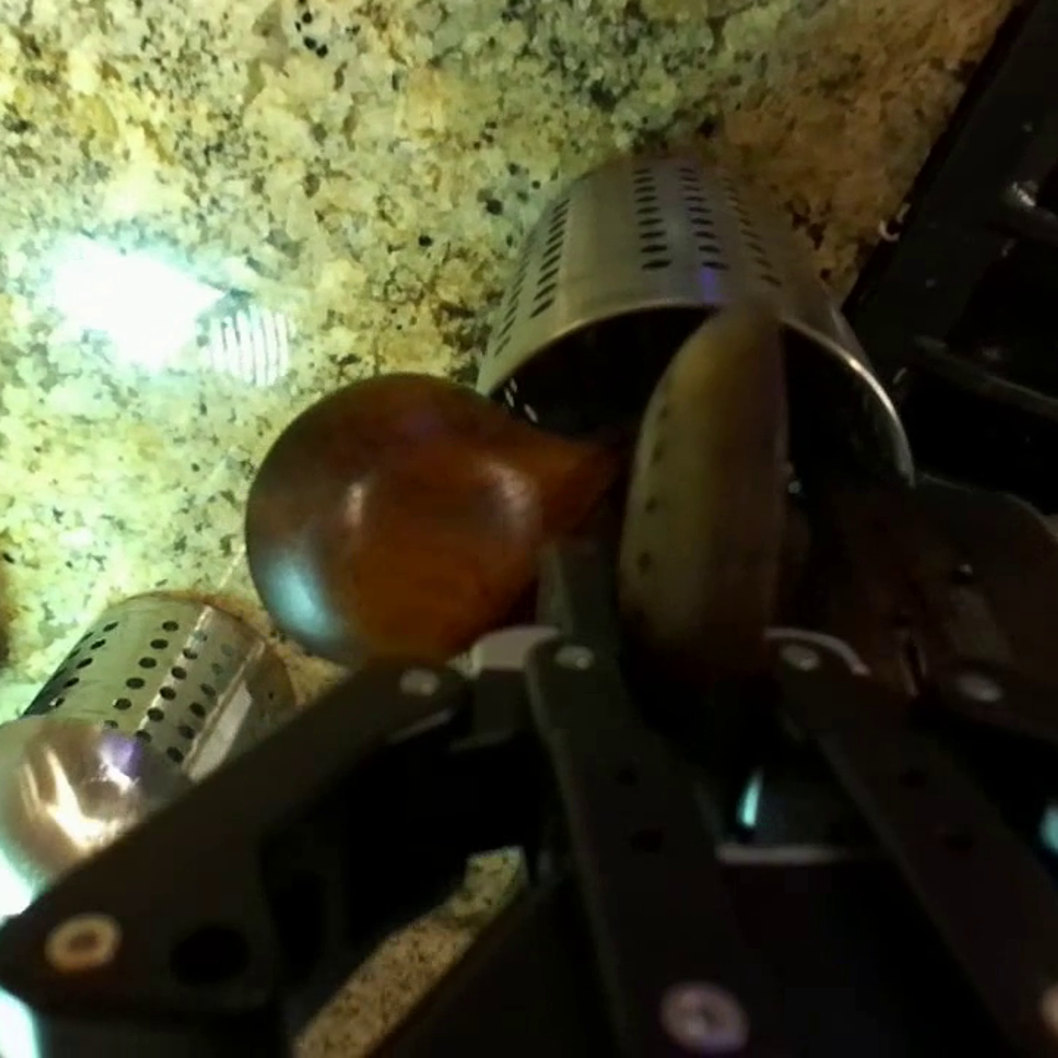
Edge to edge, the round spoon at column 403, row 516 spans 6.8 centimeters.
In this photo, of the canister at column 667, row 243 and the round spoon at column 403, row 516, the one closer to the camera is the round spoon.
